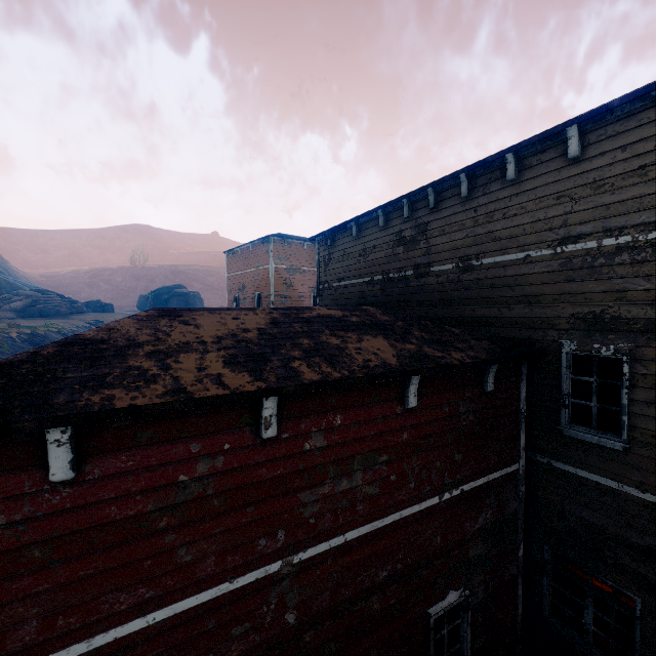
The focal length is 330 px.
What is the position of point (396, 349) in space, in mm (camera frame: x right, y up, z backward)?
(1024, -316, -4930)

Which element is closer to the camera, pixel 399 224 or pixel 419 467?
pixel 419 467

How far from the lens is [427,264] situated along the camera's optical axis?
875 centimetres

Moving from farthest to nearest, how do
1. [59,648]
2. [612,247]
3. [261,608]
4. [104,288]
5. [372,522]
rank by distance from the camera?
[104,288] → [612,247] → [372,522] → [261,608] → [59,648]

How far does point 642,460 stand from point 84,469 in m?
7.42

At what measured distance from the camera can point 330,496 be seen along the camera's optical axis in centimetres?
411

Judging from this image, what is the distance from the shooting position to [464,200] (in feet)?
25.2

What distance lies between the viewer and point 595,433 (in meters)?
5.60

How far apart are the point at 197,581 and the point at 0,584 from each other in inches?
61.8

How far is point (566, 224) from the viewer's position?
590 centimetres

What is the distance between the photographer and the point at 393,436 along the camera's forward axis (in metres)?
4.59

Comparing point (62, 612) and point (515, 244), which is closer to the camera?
point (62, 612)

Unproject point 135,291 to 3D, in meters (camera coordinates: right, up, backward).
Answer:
(-42.92, 8.13, -73.25)

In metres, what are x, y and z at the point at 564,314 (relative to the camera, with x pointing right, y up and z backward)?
(4.30, 0.25, -5.97)

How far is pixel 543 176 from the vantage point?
6.21 meters

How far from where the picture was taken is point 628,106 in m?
5.09

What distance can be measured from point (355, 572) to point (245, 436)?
8.33 ft

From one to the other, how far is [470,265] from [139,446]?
7.29 meters

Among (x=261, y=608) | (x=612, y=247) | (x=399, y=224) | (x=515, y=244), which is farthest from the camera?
(x=399, y=224)

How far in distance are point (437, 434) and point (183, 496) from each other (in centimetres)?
358

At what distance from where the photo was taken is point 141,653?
3.11m

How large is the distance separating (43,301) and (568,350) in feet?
177

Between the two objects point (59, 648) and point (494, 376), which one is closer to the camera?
point (59, 648)
